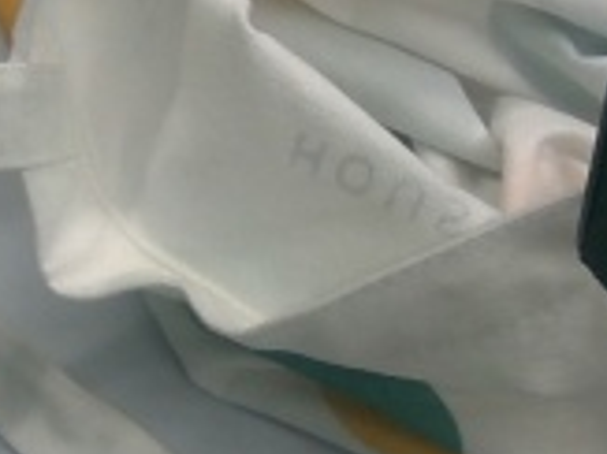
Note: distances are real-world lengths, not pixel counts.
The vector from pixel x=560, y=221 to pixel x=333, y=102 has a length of 2.2in.
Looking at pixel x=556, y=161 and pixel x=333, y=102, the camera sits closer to pixel x=333, y=102.
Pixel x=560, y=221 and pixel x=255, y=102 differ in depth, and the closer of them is pixel x=560, y=221.
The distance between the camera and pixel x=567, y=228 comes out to 6.6in.
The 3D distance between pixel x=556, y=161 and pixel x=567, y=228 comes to 4.3in.
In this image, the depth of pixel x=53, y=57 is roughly 7.6in.
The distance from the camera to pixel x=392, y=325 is 7.0in.
